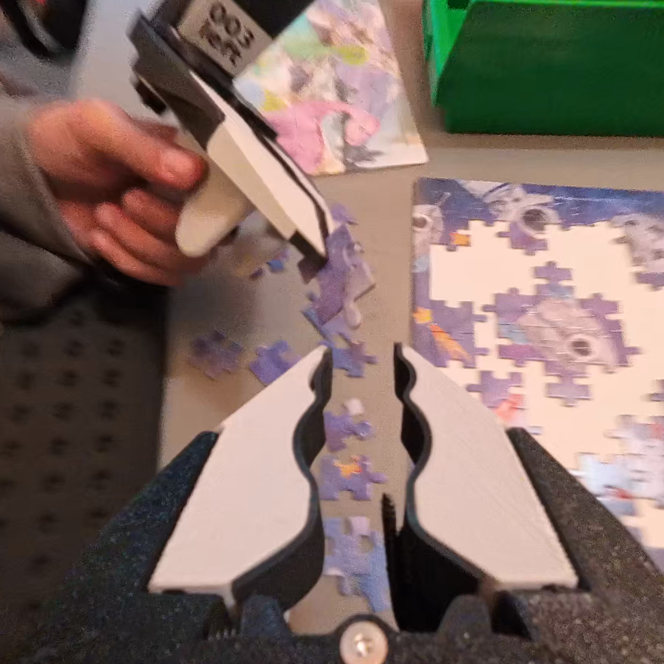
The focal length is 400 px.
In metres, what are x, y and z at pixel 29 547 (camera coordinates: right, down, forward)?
(-0.157, 0.115, 0.213)

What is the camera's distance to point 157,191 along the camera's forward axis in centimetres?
22.9

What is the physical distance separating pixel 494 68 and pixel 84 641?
0.403 metres

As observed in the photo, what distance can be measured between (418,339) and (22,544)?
0.259m

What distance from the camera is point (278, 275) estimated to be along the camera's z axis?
32.1 cm

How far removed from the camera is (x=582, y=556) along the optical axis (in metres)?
0.058

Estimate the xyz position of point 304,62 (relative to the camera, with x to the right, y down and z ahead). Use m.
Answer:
(-0.021, -0.258, 0.444)

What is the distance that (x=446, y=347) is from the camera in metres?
0.279

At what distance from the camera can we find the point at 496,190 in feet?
1.143

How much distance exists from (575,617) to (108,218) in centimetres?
25.8

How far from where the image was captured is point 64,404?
0.254 metres

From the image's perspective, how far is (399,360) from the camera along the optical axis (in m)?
0.126

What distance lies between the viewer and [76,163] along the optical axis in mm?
230

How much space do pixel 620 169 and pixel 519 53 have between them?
0.440 feet

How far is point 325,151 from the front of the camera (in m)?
0.382

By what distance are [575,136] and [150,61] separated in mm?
360

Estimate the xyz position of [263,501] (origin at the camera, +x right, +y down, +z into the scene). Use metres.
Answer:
(-0.012, 0.033, 0.074)
